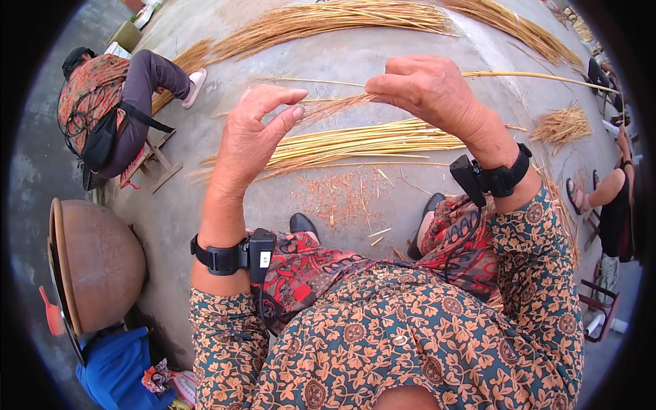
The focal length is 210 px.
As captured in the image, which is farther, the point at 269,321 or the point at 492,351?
the point at 269,321

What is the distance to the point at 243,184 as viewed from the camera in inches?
8.09

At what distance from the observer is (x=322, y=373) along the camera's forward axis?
16.1 centimetres

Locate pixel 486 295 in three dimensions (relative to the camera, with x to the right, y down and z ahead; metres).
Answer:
(0.282, 0.146, 0.273)

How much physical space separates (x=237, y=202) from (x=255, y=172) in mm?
38

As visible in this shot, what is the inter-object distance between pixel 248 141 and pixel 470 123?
221 mm

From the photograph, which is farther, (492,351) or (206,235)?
(206,235)

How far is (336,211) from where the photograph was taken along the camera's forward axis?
27.78 inches

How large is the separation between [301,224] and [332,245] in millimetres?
127

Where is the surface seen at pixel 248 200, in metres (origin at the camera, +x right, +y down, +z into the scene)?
(-0.294, -0.049, 0.751)

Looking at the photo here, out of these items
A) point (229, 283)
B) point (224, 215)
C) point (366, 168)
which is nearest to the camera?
point (224, 215)

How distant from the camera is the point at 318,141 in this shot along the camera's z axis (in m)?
0.682

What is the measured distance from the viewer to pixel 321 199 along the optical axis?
0.711 metres

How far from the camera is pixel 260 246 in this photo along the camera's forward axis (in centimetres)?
24.0

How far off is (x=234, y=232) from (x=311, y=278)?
20.9 centimetres

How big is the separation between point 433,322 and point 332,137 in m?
0.630

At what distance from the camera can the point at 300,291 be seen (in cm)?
36.1

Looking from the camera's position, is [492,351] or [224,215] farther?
[224,215]

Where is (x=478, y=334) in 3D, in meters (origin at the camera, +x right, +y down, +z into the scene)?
(0.148, 0.119, 0.140)

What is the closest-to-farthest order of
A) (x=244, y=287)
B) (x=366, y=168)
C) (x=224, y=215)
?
(x=224, y=215)
(x=244, y=287)
(x=366, y=168)

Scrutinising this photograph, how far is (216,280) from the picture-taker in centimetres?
22.2

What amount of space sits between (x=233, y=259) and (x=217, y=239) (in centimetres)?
3.1

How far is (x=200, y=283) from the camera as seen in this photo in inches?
8.68
